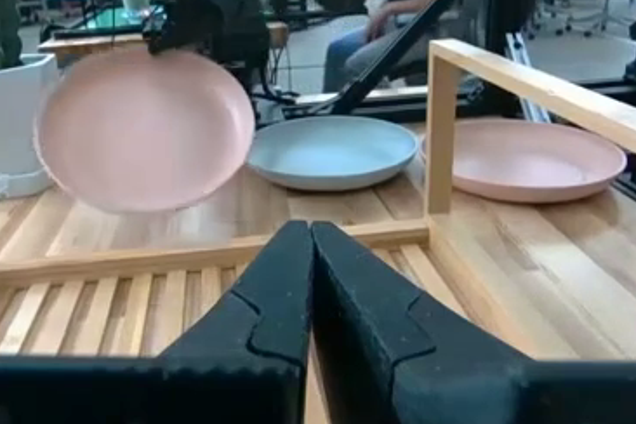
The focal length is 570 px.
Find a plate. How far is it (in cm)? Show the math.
Position in the image: (145, 127)
Opposite edges: (37, 129), (252, 129)
Apparent size = 252 - 37 = 215 px
Real size: about 20.0 cm
Distance from the camera = focal length * real size / apparent size = 570 * 20.0 / 215 = 53.0 cm
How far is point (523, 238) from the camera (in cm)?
46.9
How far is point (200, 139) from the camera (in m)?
0.55
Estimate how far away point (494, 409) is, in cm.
4.0
